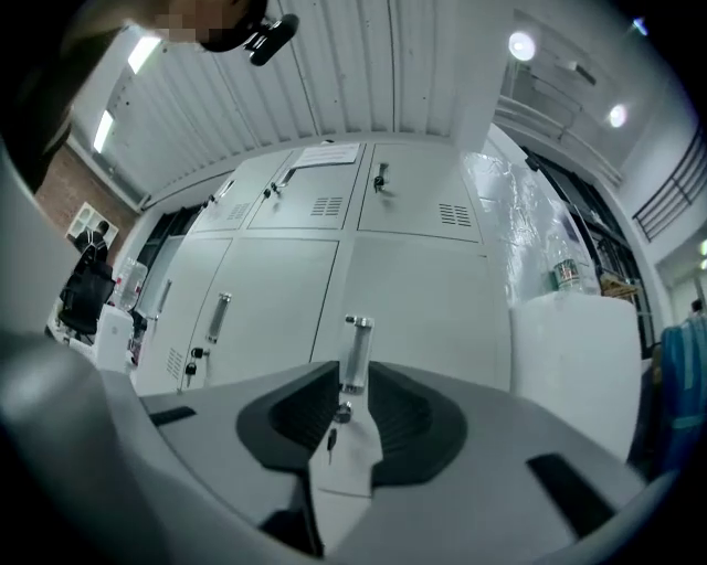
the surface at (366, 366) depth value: 21.2 centimetres
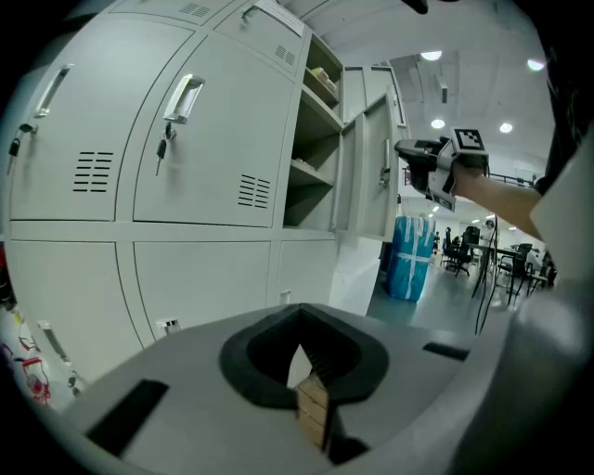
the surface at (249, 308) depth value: 30.3 centimetres
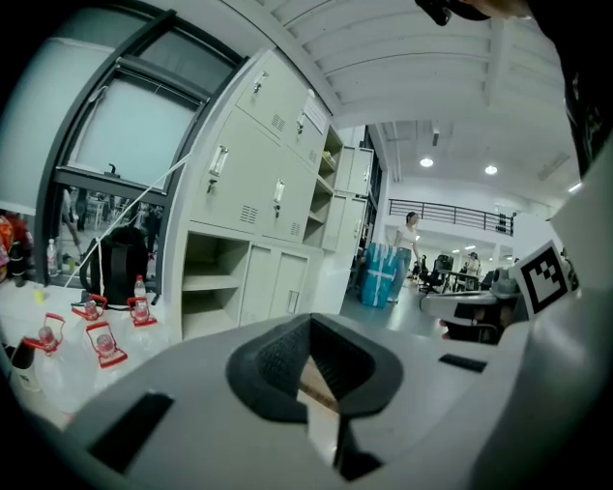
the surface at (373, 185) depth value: 478.4 centimetres
